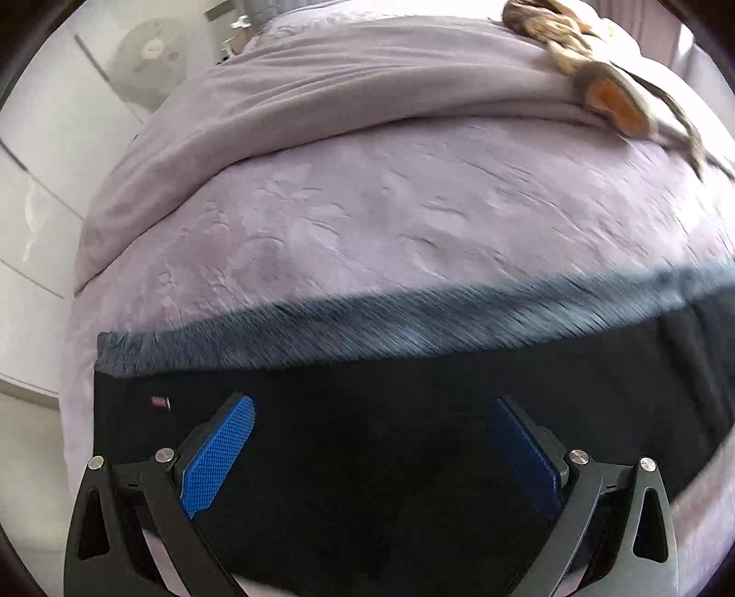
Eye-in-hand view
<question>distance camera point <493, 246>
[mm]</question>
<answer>Point <493, 246> sits about 161 millimetres away.</answer>
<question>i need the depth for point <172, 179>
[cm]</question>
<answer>The camera is 24.3 centimetres from point <172, 179>.</answer>
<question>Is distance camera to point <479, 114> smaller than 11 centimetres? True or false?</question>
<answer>false</answer>
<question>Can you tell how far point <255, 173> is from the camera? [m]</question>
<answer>0.229 metres from the camera.</answer>
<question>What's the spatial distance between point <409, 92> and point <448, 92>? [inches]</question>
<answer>~1.5 inches</answer>
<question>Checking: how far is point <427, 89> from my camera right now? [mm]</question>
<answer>It's 204 millimetres away.</answer>
